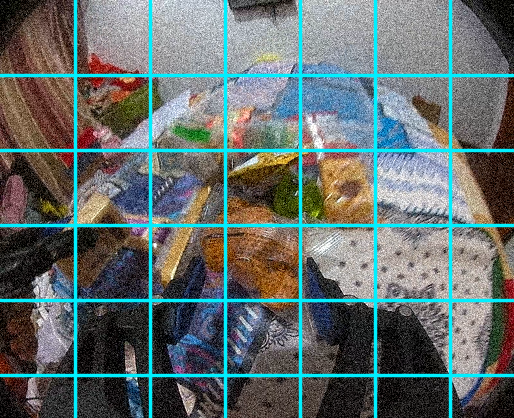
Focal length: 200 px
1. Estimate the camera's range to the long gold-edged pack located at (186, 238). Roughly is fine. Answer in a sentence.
The depth at the long gold-edged pack located at (186, 238) is 16 centimetres.
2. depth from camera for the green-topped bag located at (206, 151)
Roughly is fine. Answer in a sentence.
The camera is separated from the green-topped bag located at (206, 151) by 17 centimetres.
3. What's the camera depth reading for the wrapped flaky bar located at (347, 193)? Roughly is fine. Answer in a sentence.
The wrapped flaky bar located at (347, 193) sits 16 centimetres from the camera.
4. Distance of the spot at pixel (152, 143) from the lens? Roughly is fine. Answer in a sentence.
The depth at the spot at pixel (152, 143) is 41 centimetres.
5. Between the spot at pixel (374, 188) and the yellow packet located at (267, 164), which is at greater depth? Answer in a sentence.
Checking the spot at pixel (374, 188) against the yellow packet located at (267, 164), the farther from the camera turns out to be the spot at pixel (374, 188).
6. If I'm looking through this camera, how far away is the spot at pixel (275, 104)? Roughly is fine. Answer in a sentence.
The camera is separated from the spot at pixel (275, 104) by 37 centimetres.
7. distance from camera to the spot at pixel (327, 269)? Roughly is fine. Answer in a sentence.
The spot at pixel (327, 269) is at a depth of 14 centimetres.
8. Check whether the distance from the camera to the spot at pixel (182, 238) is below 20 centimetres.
yes
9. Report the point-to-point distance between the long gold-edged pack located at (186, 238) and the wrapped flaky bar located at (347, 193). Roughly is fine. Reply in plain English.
Straight-line distance, the long gold-edged pack located at (186, 238) to the wrapped flaky bar located at (347, 193): 14 centimetres.
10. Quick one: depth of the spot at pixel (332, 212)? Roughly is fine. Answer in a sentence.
The distance from the camera to the spot at pixel (332, 212) is 15 centimetres.
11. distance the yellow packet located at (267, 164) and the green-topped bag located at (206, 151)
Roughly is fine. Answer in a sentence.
As the crow flies, the yellow packet located at (267, 164) to the green-topped bag located at (206, 151) is 6 centimetres.
